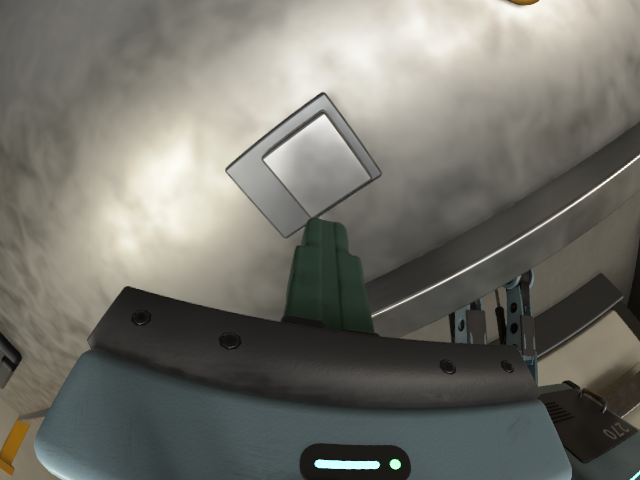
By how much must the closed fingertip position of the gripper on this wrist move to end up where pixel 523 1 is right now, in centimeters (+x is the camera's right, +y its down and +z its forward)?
(17.6, -20.7, 0.1)

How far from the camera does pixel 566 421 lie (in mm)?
353

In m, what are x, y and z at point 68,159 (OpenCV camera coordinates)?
(-0.278, -0.089, 0.235)

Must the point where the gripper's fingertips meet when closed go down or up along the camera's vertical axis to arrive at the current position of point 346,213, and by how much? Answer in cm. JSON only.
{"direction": "up", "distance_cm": 2.3}

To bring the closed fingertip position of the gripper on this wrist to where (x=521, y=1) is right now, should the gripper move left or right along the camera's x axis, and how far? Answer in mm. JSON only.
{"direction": "right", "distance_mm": 174}

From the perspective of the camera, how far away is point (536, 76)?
194 millimetres

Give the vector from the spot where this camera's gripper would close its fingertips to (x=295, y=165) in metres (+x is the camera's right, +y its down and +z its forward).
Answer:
(-0.018, -0.049, 0.044)

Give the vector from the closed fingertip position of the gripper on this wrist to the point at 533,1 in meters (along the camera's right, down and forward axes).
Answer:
(0.189, -0.211, -0.001)

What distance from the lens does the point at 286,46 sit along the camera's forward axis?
0.645 feet

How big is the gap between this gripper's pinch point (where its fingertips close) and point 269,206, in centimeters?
9.9

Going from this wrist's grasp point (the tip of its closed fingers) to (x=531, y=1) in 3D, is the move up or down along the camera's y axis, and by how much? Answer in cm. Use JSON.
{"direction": "up", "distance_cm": 21.0}

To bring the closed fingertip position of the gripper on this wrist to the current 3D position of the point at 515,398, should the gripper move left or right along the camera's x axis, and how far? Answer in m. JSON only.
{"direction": "right", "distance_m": 0.047}

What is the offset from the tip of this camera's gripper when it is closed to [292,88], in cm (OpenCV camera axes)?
(-2.3, -11.9, 6.1)

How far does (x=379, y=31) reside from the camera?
189mm

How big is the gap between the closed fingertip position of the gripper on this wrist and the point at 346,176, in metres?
0.066

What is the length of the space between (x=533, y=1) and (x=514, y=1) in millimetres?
23

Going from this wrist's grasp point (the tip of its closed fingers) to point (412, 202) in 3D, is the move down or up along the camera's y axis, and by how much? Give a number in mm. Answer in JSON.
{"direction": "up", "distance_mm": 33}

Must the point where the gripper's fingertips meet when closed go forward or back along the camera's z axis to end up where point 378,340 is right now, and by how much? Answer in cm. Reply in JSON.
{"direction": "back", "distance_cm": 8.6}
